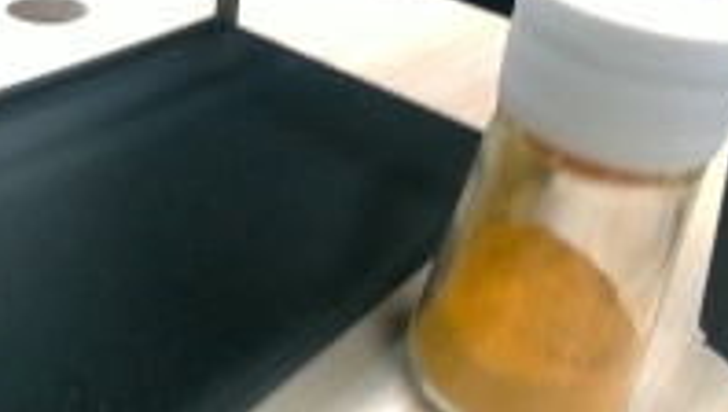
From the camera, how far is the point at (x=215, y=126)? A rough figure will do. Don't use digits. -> thirty-four centimetres
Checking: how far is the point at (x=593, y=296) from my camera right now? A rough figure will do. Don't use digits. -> twenty centimetres
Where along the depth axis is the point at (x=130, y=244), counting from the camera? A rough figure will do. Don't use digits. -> twenty-seven centimetres
